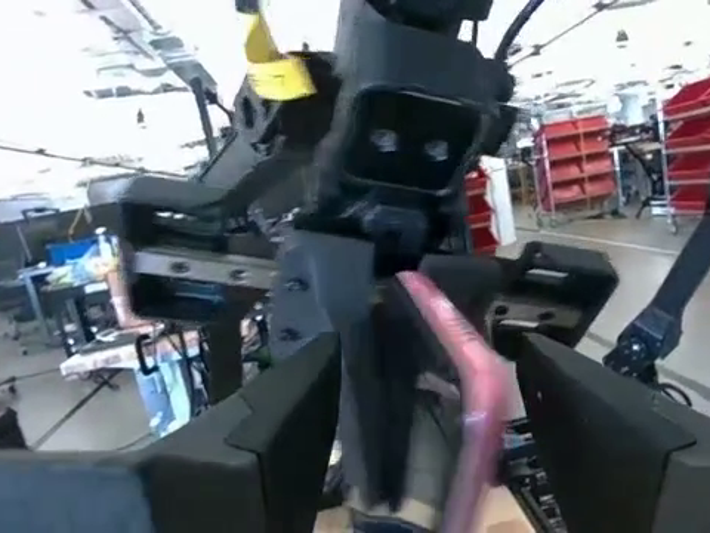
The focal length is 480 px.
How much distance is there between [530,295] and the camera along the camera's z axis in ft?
0.60

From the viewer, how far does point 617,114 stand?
4600 mm

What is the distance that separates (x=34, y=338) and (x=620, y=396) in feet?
18.50

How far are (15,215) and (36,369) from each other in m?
1.46

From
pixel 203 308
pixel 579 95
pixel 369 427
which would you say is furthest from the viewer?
pixel 579 95

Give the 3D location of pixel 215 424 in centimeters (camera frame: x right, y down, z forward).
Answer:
(-1.9, 2.1, 6.6)

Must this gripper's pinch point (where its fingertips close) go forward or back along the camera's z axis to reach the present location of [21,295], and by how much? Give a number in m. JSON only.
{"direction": "forward", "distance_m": 4.605}

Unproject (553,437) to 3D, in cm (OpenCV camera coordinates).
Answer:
(3.7, 3.2, 8.5)

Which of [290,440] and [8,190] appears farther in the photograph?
[8,190]

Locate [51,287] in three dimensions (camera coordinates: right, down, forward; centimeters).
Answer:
(-280.7, 20.0, 463.7)

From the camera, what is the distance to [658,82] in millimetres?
4434

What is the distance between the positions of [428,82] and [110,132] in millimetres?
5440

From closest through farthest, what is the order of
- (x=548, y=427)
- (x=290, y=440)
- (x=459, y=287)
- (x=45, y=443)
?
1. (x=290, y=440)
2. (x=548, y=427)
3. (x=459, y=287)
4. (x=45, y=443)

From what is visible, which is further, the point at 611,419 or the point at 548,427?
the point at 548,427

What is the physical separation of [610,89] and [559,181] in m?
1.00

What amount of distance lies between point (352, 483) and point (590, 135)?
5.34m

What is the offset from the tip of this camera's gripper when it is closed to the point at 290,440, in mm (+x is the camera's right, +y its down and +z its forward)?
(-27, 2, -47)

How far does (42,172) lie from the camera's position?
185.61 inches

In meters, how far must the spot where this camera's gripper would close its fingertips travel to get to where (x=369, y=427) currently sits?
0.03

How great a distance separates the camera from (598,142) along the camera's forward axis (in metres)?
4.69

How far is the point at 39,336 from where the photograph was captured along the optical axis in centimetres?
475.5

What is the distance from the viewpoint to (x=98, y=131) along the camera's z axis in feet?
15.89

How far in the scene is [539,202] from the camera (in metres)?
4.89

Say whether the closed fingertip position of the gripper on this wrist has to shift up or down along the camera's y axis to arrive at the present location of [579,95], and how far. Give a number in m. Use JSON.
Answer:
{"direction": "up", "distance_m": 1.741}

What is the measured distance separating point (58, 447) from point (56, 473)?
12.514 ft

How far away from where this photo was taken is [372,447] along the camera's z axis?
12.2 centimetres

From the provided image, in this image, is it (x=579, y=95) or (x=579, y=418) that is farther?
(x=579, y=95)
